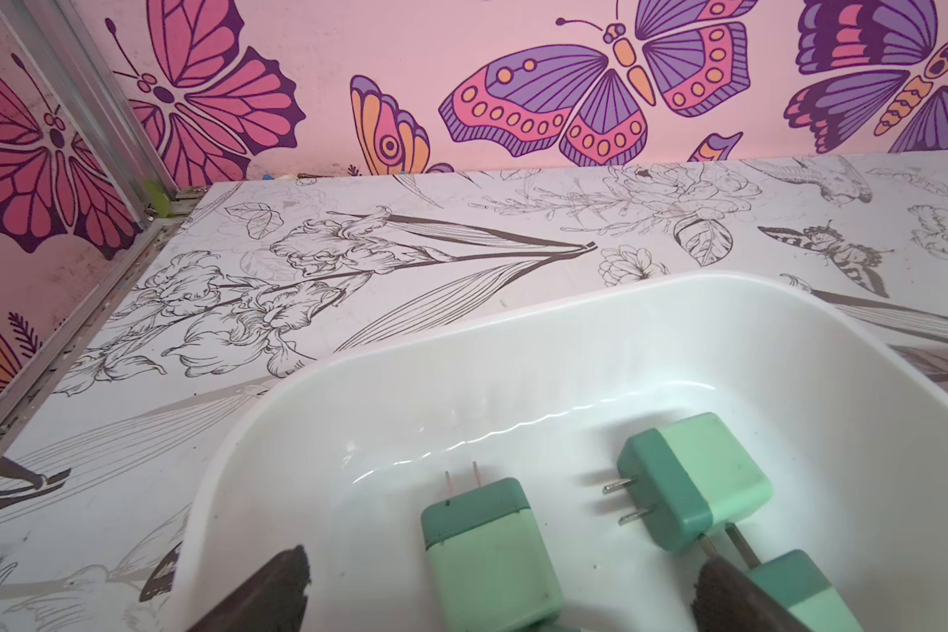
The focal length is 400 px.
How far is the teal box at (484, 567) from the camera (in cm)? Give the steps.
True size ≈ 4.0 cm
Edges: (435, 586), (544, 546)
Size in pixels = √((544 - 435)² + (586 - 546)²) = 116 px
Distance from the camera = focal length × true size / size in pixels = 400 × 4.0 / 116 = 13.8 cm
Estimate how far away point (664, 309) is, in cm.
19.3
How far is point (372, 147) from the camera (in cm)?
41.1
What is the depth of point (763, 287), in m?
0.182
